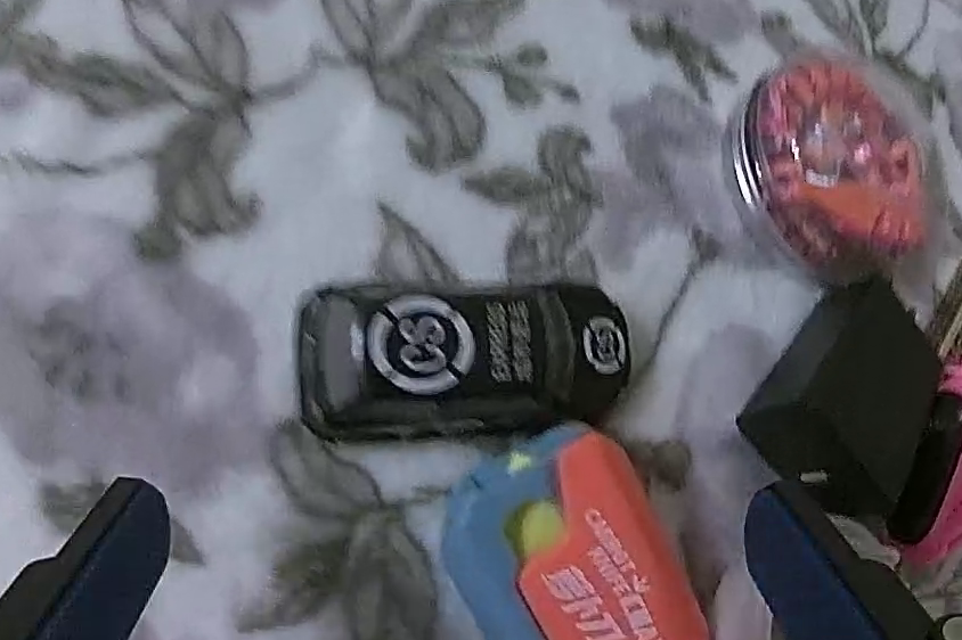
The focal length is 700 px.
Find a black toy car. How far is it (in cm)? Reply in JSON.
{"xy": [462, 361], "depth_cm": 12.8}
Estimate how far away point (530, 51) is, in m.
0.180
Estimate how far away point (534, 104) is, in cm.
17.5
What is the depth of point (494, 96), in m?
0.173
